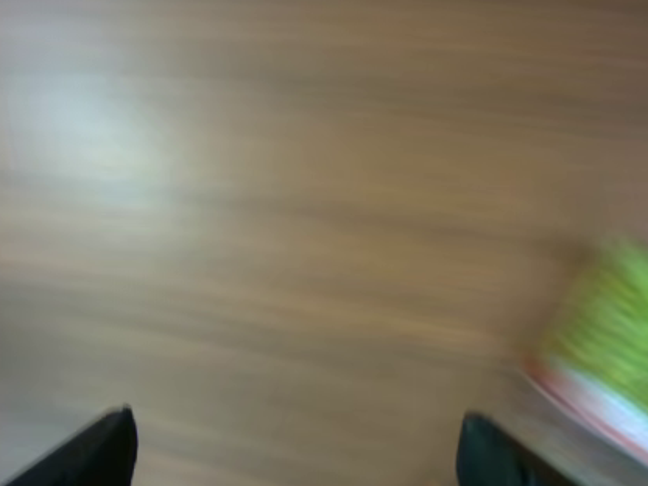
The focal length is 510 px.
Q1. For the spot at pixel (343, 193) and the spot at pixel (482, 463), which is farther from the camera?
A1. The spot at pixel (343, 193).

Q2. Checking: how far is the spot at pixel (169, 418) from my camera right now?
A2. Roughly 10.1 in.

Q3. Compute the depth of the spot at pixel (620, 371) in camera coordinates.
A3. Roughly 8.7 in.

